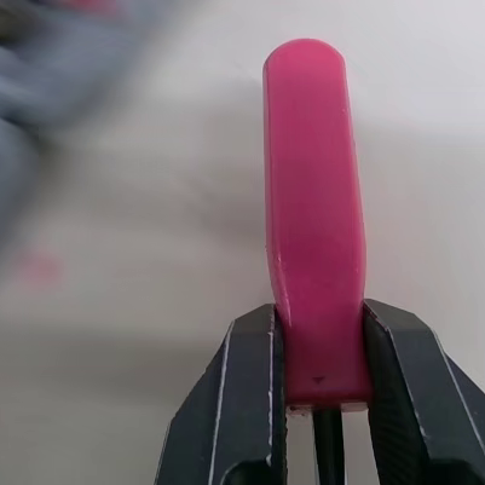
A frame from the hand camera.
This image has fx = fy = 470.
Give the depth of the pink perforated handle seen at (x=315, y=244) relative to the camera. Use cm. Looks like 9.1cm.
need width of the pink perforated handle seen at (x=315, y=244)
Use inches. 0.8in wide.
